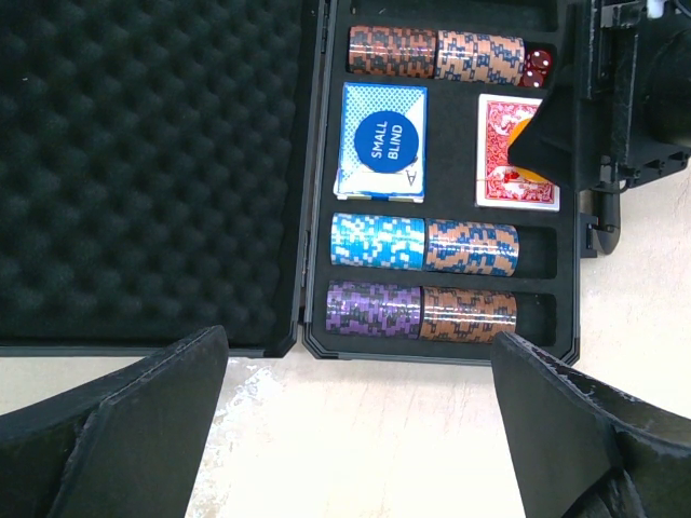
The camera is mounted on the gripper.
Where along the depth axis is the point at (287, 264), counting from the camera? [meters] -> about 0.351 m
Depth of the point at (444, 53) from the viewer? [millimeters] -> about 357 mm
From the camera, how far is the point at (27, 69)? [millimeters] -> about 252 mm
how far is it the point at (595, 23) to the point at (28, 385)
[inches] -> about 18.9 in
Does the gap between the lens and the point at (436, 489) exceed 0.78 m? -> no
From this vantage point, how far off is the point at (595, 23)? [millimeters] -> about 219 mm
